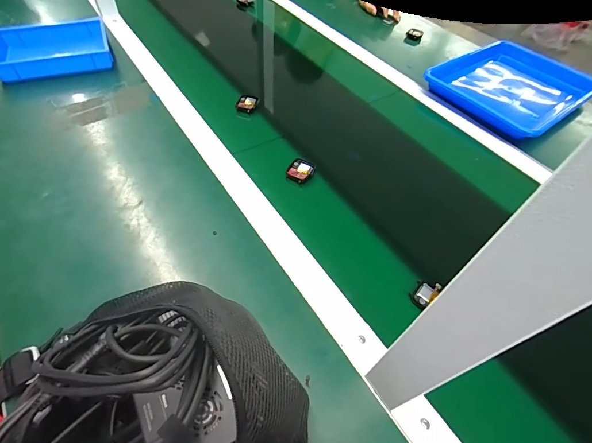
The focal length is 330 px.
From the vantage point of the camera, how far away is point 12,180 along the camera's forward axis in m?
0.475

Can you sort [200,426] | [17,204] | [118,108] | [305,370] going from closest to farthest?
1. [200,426]
2. [305,370]
3. [17,204]
4. [118,108]

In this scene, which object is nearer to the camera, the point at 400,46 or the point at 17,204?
the point at 17,204

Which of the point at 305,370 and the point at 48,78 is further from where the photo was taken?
the point at 48,78

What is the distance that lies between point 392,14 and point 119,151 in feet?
2.614

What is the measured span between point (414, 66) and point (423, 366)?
696 millimetres

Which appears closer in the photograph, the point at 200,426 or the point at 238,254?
the point at 200,426

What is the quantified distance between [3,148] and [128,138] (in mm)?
179

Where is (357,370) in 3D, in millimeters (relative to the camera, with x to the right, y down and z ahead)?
(64, 155, 345)

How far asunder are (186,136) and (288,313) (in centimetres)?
35.3

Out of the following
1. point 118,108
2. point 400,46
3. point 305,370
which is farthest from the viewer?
point 400,46

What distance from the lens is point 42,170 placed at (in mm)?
489

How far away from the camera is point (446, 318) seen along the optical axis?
19.9 centimetres

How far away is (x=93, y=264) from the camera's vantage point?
39.9cm

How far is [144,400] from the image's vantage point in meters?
0.234

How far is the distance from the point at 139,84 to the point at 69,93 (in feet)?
0.399

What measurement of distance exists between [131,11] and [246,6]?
0.305 meters

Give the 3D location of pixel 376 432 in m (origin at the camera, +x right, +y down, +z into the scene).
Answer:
(0.077, 0.204, 0.321)

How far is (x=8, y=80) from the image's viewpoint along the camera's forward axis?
601mm

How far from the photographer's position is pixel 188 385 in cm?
21.4

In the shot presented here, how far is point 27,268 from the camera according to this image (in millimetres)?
391

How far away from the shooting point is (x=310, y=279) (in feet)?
1.322

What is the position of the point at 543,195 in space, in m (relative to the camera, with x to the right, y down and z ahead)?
(0.091, -0.009, 0.122)
